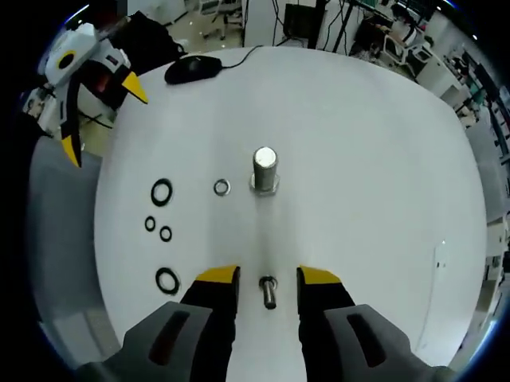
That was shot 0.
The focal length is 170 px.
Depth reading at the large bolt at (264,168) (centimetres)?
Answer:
roughly 12.4cm
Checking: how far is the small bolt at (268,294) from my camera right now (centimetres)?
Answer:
roughly 12.2cm
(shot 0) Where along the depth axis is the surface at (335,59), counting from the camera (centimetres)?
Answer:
roughly 25.4cm
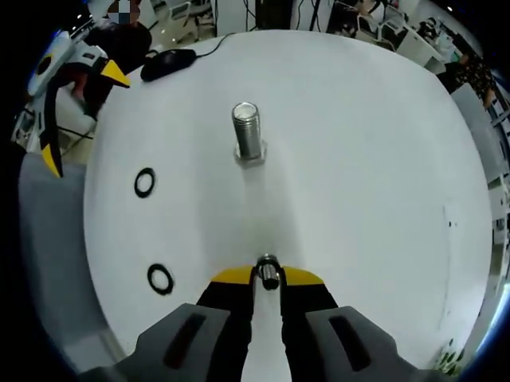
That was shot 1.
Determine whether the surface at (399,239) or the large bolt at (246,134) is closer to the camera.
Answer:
the large bolt at (246,134)
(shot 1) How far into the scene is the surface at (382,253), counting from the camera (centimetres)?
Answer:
roughly 14.1cm
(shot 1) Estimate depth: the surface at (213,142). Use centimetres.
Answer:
roughly 17.1cm
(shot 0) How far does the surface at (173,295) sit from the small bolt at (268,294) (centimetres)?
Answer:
roughly 12.2cm
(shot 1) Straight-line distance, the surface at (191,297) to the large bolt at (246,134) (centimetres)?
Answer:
roughly 16.0cm
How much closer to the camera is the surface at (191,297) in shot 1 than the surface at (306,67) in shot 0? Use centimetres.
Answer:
10.5cm
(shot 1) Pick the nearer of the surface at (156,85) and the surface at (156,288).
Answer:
the surface at (156,288)
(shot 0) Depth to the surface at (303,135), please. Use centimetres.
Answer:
roughly 20.3cm
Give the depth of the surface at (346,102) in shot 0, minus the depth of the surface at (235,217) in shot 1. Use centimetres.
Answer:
6.7cm
